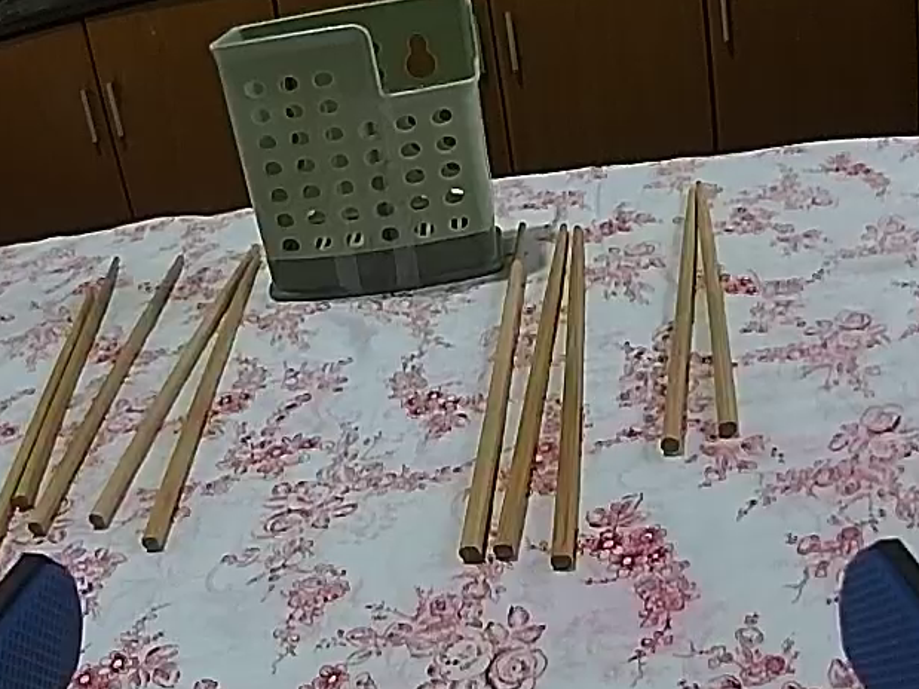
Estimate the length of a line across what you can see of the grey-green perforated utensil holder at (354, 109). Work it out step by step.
Physical size ~ 12.7 cm
Edge pixels: (245, 169), (485, 129)
Apparent size = sqrt((485 - 245)**2 + (169 - 129)**2) = 243 px
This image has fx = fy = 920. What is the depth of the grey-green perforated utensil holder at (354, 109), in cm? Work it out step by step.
Depth = focal length * physical size / apparent size = 920 * 12.7 / 243 = 48.1 cm
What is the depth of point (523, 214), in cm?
56.4
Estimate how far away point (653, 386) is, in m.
0.368
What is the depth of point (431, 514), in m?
0.318
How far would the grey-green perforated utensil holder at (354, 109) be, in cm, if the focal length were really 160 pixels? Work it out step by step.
Depth = focal length * physical size / apparent size = 160 * 12.7 / 243 = 8.4 cm
